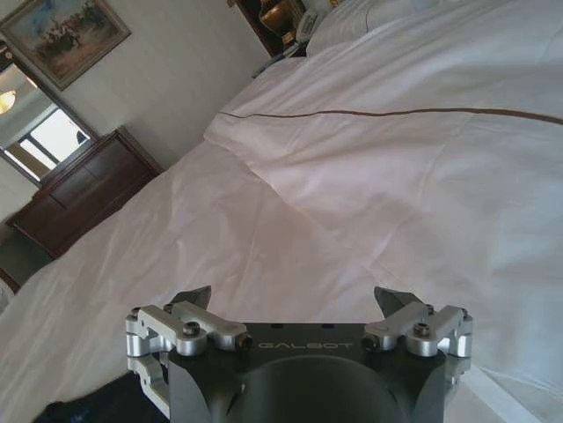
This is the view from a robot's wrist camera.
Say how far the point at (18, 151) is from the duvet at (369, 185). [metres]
3.504 metres

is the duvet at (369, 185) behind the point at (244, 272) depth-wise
no

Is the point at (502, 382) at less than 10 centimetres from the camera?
no

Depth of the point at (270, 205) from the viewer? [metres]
0.664 metres

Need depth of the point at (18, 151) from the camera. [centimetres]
295.0 centimetres

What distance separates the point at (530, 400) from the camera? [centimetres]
19.1 centimetres

